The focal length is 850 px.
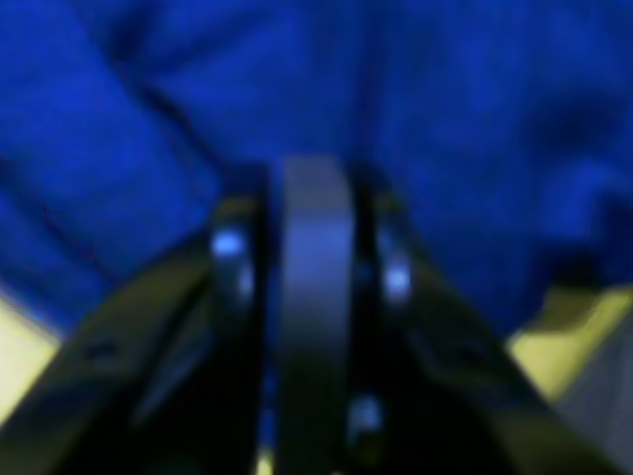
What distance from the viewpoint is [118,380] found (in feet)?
0.255

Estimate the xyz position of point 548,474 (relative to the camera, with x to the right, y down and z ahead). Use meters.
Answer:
(0.019, 0.019, 0.067)

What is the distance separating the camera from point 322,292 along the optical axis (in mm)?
92

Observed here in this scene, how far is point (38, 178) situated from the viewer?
0.190 meters

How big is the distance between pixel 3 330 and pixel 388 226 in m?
0.116

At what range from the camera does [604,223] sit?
24.8cm

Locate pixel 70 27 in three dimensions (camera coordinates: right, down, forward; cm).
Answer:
(-5.7, -4.8, 19.9)

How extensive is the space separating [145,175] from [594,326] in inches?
5.63

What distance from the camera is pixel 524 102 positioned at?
244mm

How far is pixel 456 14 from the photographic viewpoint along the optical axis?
0.243 metres

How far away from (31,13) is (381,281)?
13.7 centimetres

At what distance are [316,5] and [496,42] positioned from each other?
54mm

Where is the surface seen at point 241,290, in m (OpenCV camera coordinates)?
(-0.008, 0.006, 0.093)

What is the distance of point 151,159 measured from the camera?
20.1 cm

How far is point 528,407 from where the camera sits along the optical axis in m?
0.077

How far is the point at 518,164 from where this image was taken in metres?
0.241
